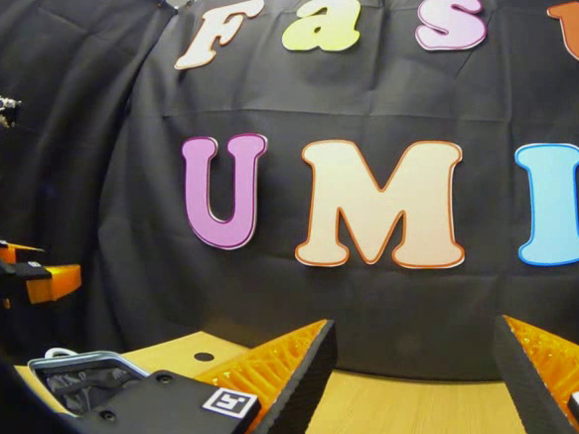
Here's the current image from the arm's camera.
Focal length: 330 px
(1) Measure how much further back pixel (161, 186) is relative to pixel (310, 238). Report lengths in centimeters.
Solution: 19.8cm
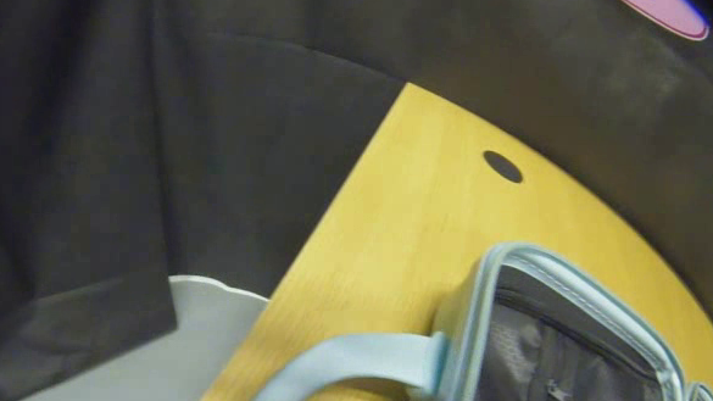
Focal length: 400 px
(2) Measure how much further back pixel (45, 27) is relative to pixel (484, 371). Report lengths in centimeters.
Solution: 11.1cm
